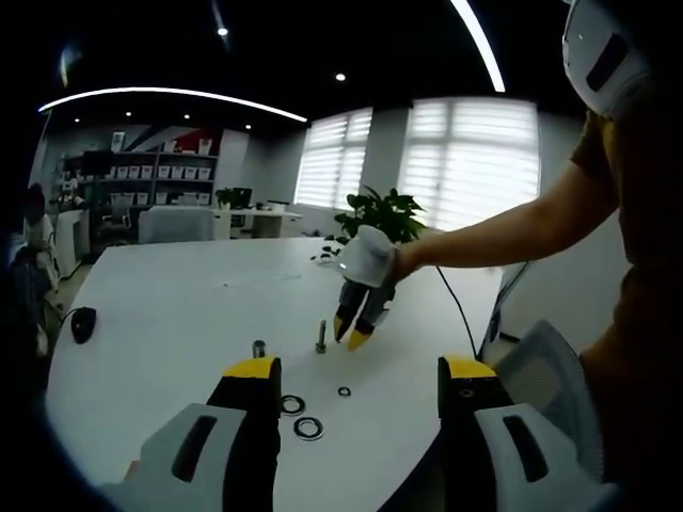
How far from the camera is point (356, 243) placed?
0.950 feet

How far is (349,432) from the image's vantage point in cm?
21.2

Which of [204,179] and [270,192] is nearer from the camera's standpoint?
[204,179]

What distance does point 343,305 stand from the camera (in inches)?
14.27

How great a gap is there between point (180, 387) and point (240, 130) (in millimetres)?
5530

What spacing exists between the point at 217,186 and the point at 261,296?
4751mm

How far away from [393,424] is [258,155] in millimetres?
5653

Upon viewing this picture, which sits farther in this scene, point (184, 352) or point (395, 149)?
point (395, 149)

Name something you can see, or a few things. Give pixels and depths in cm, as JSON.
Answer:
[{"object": "washers", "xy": [294, 403], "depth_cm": 24.2}]

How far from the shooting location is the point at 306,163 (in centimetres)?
398.6

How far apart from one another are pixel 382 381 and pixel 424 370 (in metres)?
0.088

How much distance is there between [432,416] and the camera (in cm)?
24.6

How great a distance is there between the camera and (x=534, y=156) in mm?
1550

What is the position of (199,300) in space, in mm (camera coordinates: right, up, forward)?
(-357, -88, 430)

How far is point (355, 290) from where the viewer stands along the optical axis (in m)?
0.355

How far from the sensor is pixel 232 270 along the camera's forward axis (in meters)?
0.660

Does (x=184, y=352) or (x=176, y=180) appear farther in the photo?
(x=176, y=180)

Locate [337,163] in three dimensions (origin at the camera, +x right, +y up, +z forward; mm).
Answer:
(-248, 1615, 3442)
